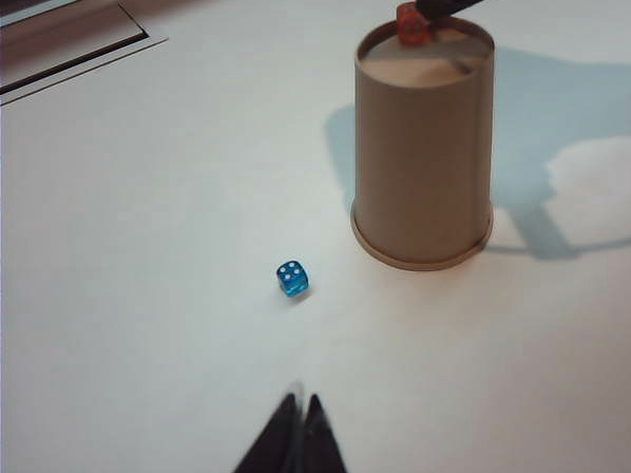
(1) In a copy of this image mirrored top-to-bottom, is the blue die @ 291,276 to the right or left of the tan paper cup @ 420,209?
A) right
B) left
Solution: B) left
(2) To move the view from the tan paper cup @ 420,209 over to the blue die @ 291,276, should the frame pan left or right?
A) left
B) right
Solution: A) left
